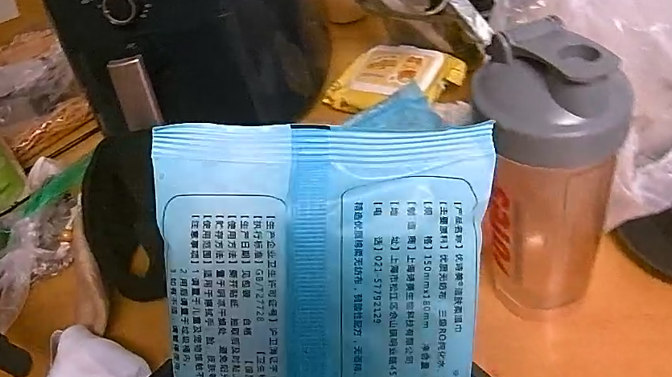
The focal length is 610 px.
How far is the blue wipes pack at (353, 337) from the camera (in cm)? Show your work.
Physical span ≈ 6.2 cm
Edge pixels: (171, 338), (472, 337)
Span in pixels = √((472 - 171)² + (338 - 337)²) = 301 px
Distance from the camera = focal length · physical span / span in pixels = 610 · 6.2 / 301 = 12.6 cm
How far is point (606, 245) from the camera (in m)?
0.412
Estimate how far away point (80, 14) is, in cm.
48.5
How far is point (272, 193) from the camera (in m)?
0.120
